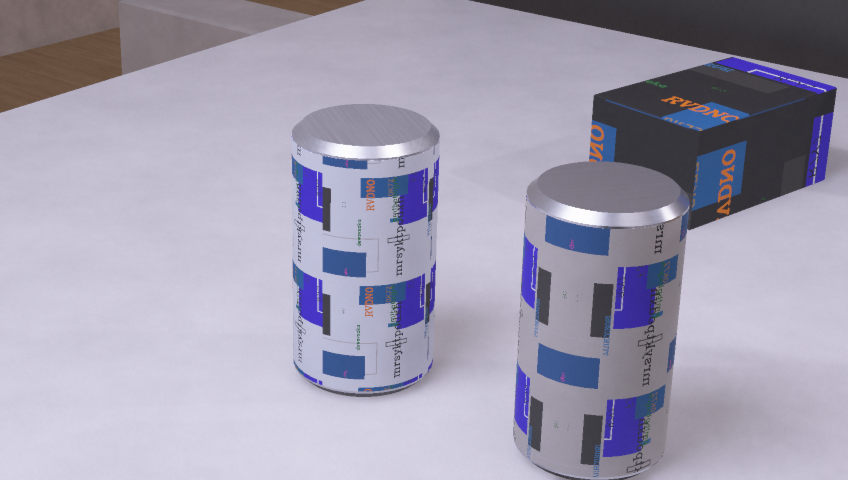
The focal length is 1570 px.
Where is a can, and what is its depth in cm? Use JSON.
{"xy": [598, 318], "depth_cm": 62.6}
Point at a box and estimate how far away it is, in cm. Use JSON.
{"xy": [720, 133], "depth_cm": 90.5}
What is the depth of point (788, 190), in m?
0.972
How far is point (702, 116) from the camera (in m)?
0.912
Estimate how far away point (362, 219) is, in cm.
68.3
